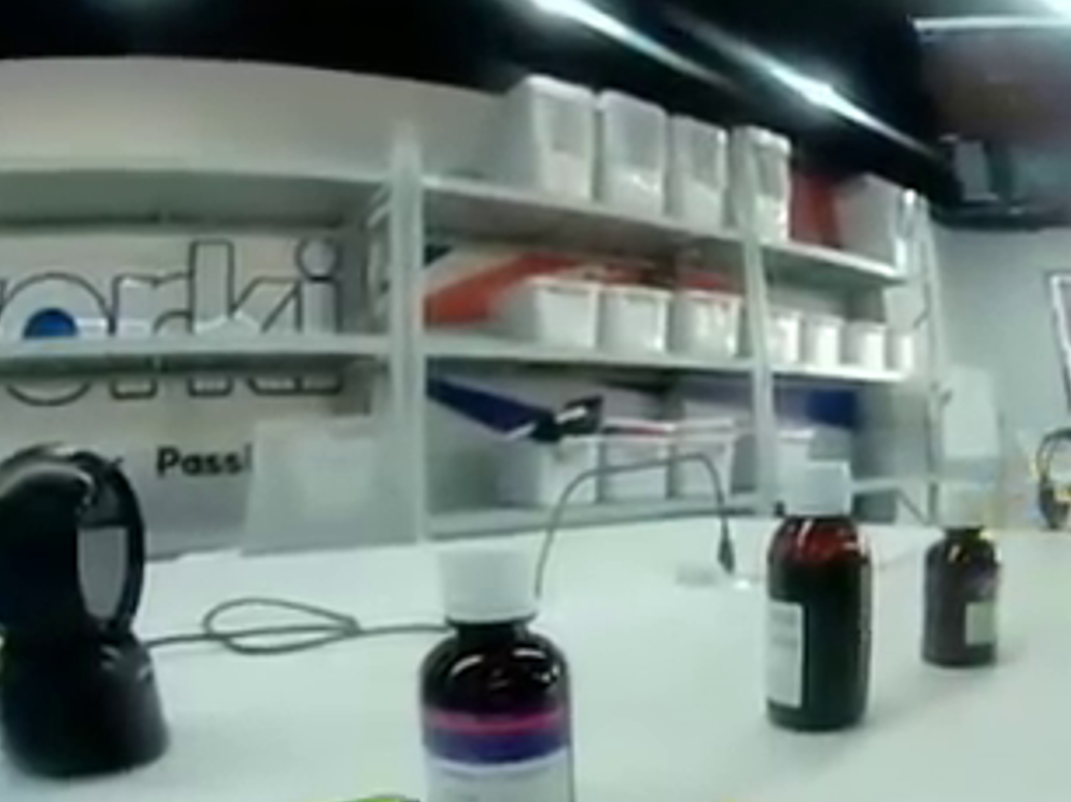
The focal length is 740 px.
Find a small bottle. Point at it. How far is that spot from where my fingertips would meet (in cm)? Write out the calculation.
Where the fingertips would meet: pixel (525, 791), depth ≈ 12.4 cm
Small bottle: pixel (491, 684), depth ≈ 20.7 cm
Forward = object depth − fingertip depth = 20.7 − 12.4 = 8.3 cm
Right of the fingertips ≈ -1.1 cm
Down from the fingertips ≈ 0.1 cm
Total distance = √(forward² + right² + down²) = √(8.3² + (-1.1)² + 0.1²) = 8.4 cm
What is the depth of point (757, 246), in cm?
286.6
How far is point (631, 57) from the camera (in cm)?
324.0
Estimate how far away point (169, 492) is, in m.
2.345
